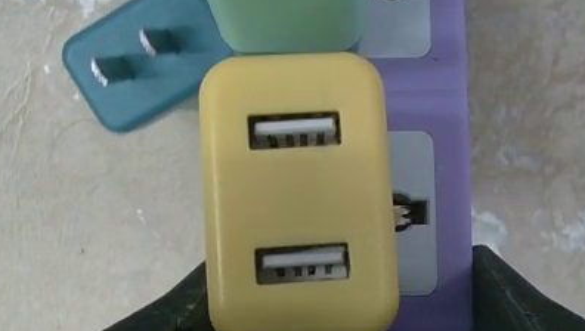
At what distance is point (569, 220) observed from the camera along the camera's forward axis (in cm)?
19.7

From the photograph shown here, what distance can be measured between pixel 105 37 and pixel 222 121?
73 mm

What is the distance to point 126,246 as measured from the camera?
21.9 cm

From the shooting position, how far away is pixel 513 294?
105 mm

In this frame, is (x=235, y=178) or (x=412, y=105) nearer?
(x=235, y=178)

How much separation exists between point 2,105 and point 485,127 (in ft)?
0.500

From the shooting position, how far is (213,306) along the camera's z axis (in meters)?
0.097

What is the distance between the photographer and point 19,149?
8.54 inches

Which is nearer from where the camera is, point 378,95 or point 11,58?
point 378,95

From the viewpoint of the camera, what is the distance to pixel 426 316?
0.121 m

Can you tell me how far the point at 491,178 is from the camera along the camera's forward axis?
19.8 cm

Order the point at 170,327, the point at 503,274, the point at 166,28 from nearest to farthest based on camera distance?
the point at 170,327 < the point at 503,274 < the point at 166,28

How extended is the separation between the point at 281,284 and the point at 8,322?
16.9 cm

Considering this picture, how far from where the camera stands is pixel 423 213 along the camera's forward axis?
0.397 feet

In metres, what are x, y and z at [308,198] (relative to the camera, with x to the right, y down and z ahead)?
(0.003, 0.005, 0.096)

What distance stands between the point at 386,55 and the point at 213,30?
0.048m

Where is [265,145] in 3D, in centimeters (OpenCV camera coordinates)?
(-0.4, -0.3, 9.9)

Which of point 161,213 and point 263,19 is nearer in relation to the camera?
point 263,19

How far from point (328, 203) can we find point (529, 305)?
3.7 cm

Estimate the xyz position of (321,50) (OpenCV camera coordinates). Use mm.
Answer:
(5, -20, 112)

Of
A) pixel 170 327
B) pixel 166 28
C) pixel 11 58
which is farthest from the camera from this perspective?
pixel 11 58

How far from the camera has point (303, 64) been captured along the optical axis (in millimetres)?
99

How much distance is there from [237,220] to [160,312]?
21 millimetres
